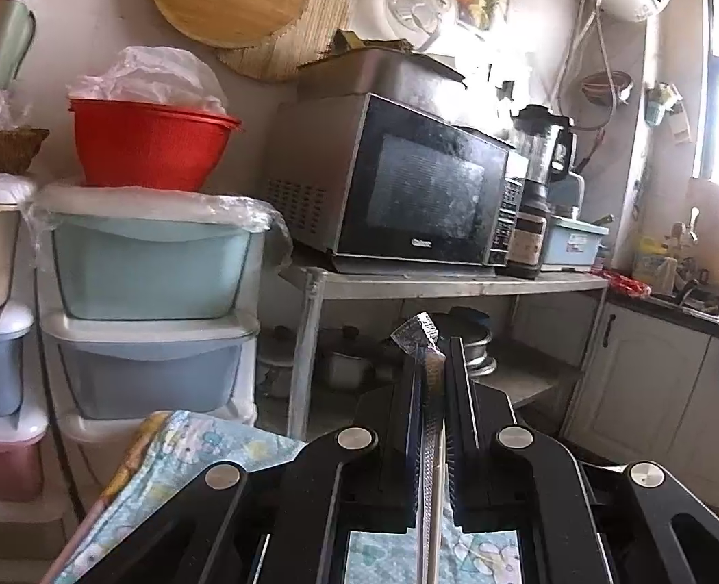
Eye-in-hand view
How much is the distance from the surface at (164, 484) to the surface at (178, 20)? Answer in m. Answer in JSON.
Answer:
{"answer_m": 0.777}
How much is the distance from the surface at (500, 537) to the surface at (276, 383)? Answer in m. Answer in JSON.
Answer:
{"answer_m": 0.609}
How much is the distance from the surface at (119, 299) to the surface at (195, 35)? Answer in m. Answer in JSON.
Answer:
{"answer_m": 0.529}
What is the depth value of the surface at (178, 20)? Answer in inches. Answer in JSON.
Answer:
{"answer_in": 25.4}
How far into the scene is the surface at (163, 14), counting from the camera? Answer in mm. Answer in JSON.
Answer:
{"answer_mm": 623}
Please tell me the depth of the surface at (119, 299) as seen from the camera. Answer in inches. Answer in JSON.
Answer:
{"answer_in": 20.1}
